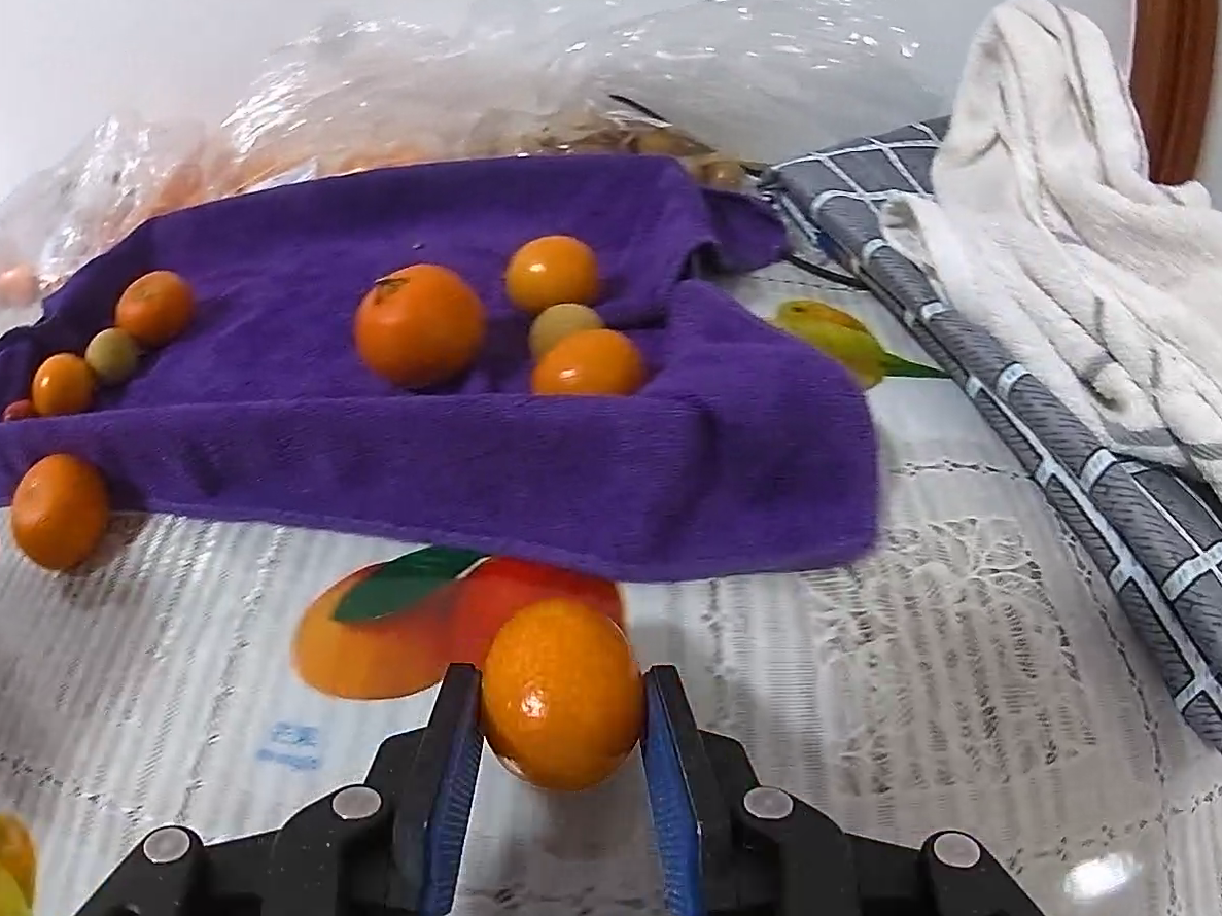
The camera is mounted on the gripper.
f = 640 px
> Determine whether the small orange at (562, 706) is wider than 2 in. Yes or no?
No.
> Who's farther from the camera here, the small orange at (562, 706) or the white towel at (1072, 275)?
I'd go with the white towel.
